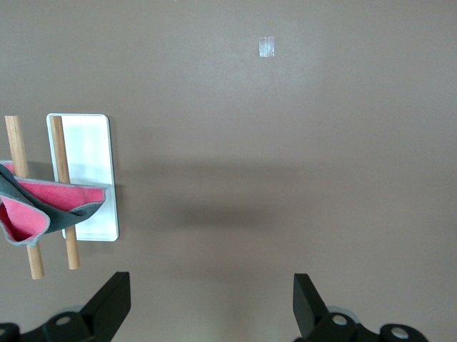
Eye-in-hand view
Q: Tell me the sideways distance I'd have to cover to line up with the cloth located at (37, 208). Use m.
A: Probably 0.253 meters to the left.
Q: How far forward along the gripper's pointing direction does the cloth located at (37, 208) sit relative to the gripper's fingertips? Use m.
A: Roughly 0.209 meters ahead of the tips.
